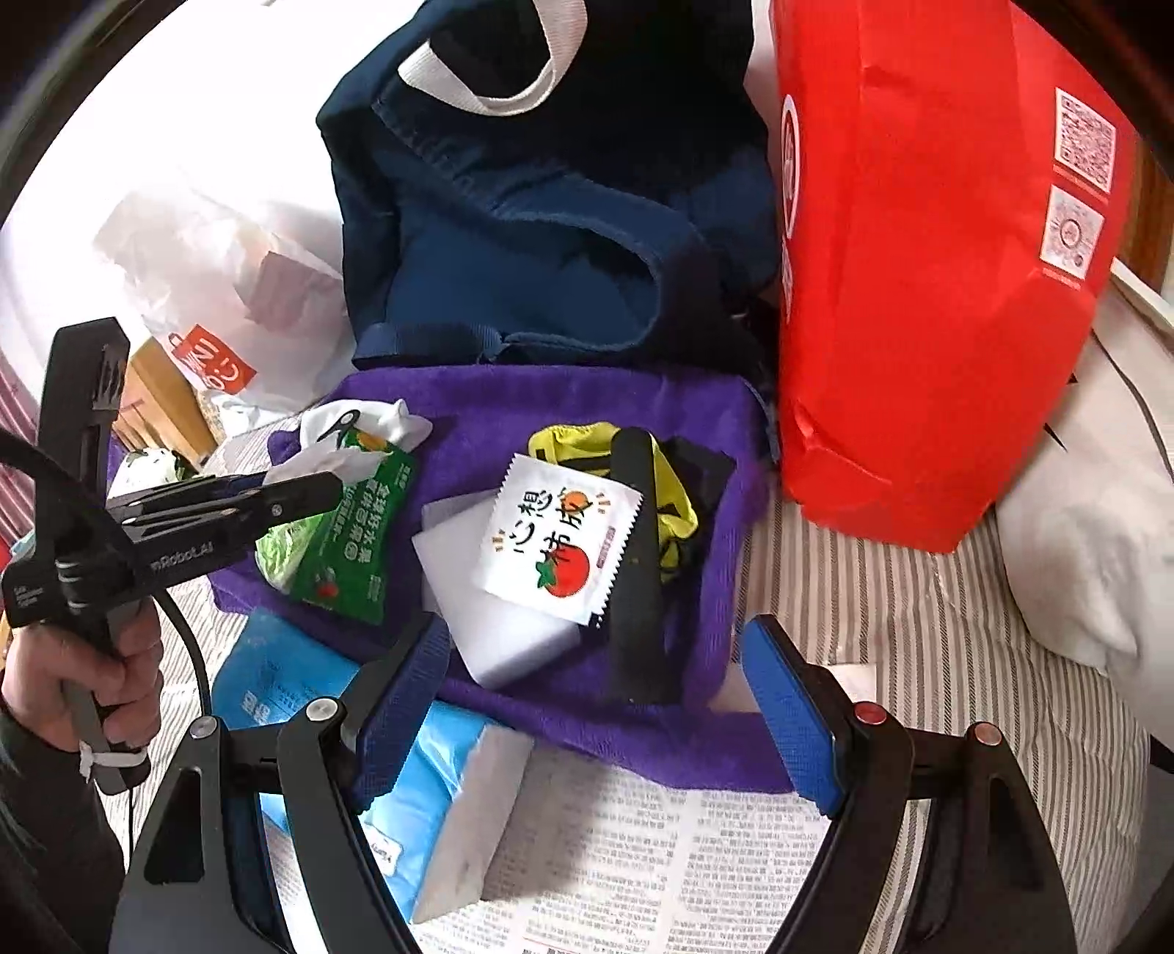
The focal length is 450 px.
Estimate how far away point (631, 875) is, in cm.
13.6
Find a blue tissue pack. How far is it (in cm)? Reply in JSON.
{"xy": [275, 667], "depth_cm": 15.5}
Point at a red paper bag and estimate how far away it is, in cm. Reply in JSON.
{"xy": [952, 316], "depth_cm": 10.8}
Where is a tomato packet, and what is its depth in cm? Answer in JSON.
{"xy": [556, 534], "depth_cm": 19.1}
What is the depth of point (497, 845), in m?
0.148
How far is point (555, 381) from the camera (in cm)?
28.7
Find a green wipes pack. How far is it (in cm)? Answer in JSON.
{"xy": [328, 558], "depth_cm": 22.4}
